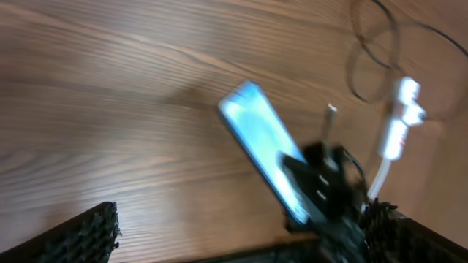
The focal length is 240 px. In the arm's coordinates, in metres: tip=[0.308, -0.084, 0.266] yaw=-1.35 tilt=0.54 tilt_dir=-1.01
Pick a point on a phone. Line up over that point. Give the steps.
Phone: pixel (256, 125)
Where the gripper would land: (136, 106)
Gap right in the image ≈ 0.099 m
Gap up in the image ≈ -0.005 m
Image right, in the arm's axes = (cos(yaw), sin(yaw)) = (cos(-1.35), sin(-1.35)) = (0.219, -0.976)
Image up, in the arm's axes = (-sin(yaw), cos(yaw)) = (0.976, 0.219)
Move = gap right * image right + gap up * image up = 0.099 * (0.219, -0.976) + (-0.005) * (0.976, 0.219) = (0.017, -0.098) m
Target = tip + move = (0.308, -0.084) + (0.017, -0.098) = (0.325, -0.182) m
Length of the move = sqrt(0.017^2 + (-0.098)^2) = 0.099 m
Lined up already (within 0.02 m)? 0.099 >= 0.02, so no
